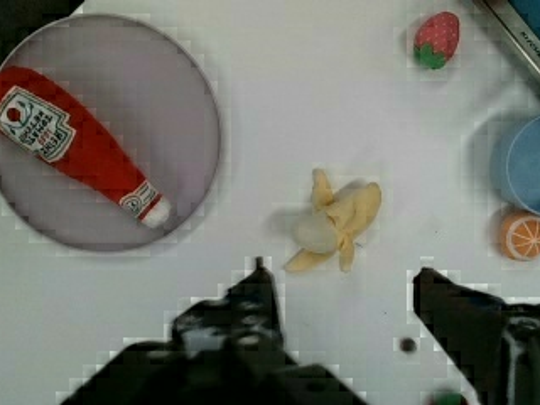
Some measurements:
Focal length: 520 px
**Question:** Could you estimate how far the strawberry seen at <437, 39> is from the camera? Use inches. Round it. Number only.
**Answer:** 21

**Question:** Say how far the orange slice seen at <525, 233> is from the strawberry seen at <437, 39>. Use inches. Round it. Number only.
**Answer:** 9

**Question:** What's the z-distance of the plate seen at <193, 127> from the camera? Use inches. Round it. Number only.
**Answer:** 22

